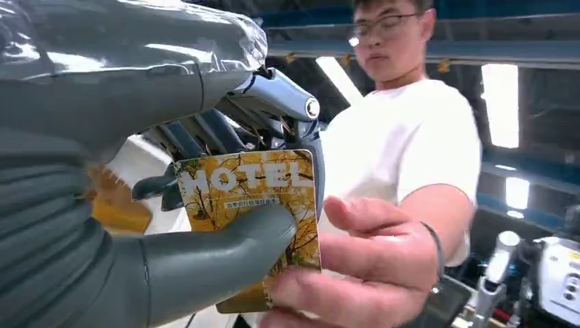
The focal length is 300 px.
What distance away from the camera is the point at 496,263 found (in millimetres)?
1553

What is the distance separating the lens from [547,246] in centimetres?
143.1

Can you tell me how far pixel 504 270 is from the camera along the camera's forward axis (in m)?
1.528
